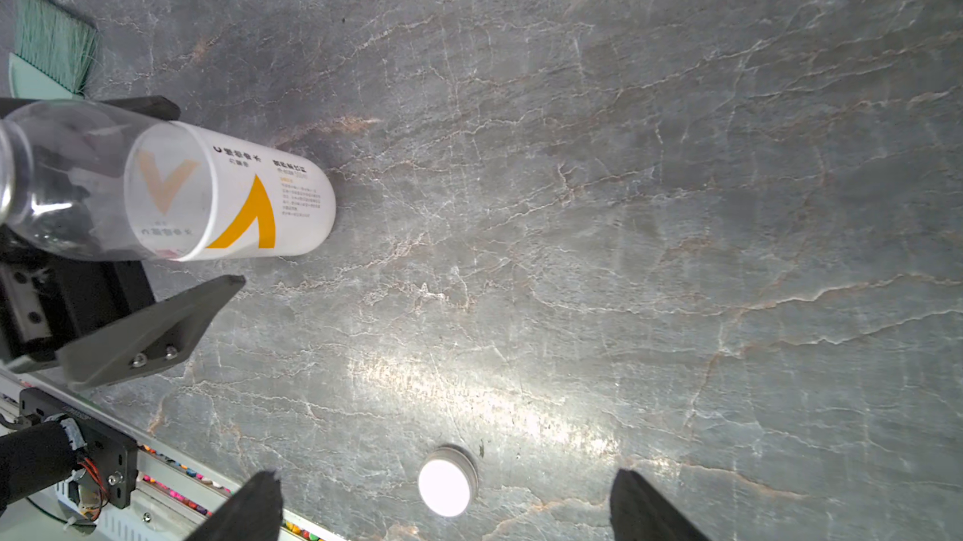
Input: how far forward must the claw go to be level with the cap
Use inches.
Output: about 4.3 inches
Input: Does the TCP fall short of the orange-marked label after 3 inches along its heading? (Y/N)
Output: Y
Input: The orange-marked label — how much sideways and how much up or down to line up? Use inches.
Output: left 4.2 inches / up 1.2 inches
